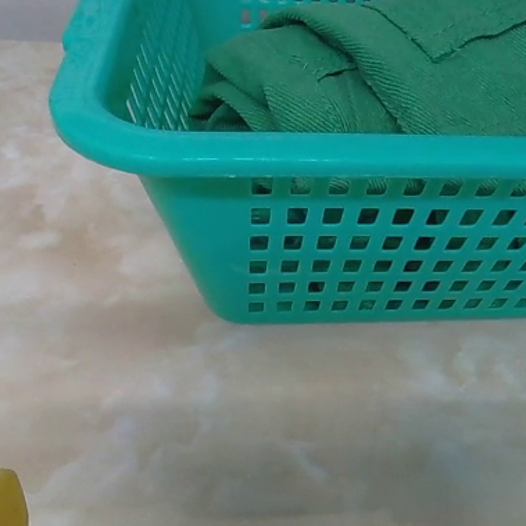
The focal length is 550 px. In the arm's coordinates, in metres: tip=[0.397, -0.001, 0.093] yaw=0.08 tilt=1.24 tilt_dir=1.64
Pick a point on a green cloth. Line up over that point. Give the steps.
Green cloth: pixel (500, 56)
Where the gripper would land: below the picture
Gap right in the picture ≈ 0.079 m
Gap up in the picture ≈ 0.169 m
Picture right, in the arm's axes = (cos(yaw), sin(yaw)) = (cos(0.08), sin(0.08)) = (0.997, 0.080)
Picture up, in the arm's axes = (-sin(yaw), cos(yaw)) = (-0.080, 0.997)
Move = gap right × picture right + gap up × picture up = 0.079 × (0.997, 0.080) + 0.169 × (-0.080, 0.997) = (0.065, 0.175) m
Goal = tip + move = (0.397, -0.001) + (0.065, 0.175) = (0.462, 0.174) m
Distance to move = √(0.065² + 0.175²) = 0.187 m
Lined up before the move (within 0.02 m)? 0.187 ≥ 0.02, so no
